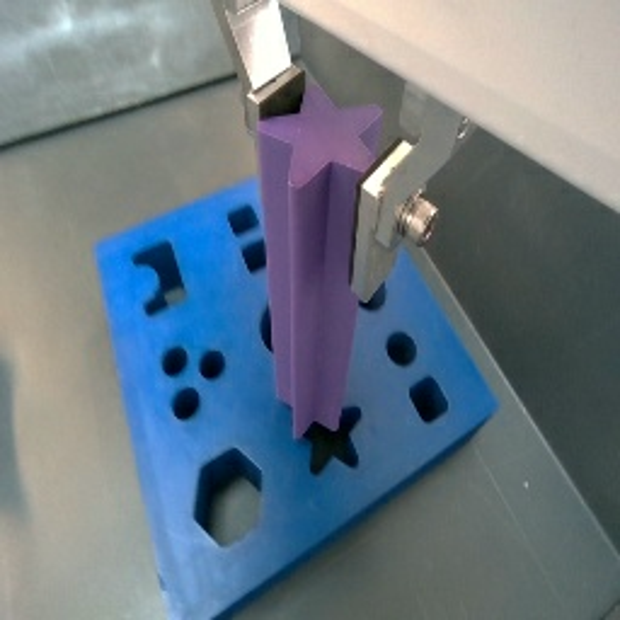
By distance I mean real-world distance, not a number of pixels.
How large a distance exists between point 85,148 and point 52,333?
183mm

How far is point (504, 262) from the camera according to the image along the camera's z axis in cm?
30.4

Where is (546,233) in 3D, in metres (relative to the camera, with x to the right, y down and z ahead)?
(0.173, -0.041, 0.267)

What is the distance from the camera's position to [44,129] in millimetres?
426

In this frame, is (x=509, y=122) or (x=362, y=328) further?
(x=362, y=328)

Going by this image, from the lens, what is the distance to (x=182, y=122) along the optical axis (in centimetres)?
44.7

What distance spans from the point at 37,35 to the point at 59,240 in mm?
179

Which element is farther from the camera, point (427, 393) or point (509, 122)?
point (427, 393)

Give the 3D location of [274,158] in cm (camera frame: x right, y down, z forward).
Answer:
(-1.0, -4.0, 13.4)

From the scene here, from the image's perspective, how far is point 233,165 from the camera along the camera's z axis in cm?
41.9

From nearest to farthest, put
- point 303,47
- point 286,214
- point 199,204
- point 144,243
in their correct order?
point 286,214 < point 144,243 < point 199,204 < point 303,47

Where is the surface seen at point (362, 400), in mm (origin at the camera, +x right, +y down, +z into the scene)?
(40, 47, 258)

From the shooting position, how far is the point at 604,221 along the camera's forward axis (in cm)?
23.2

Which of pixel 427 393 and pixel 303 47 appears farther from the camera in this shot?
pixel 303 47

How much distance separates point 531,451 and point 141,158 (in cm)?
43.5

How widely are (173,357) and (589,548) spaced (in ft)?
1.04

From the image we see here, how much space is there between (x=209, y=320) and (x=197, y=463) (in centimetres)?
7.9

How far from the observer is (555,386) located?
28.7 centimetres

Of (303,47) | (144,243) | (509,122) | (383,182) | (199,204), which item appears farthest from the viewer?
(303,47)

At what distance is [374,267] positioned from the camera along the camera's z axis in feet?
0.42

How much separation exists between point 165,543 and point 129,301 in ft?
0.44

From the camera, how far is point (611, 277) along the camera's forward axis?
0.776 feet

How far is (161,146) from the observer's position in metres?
0.43
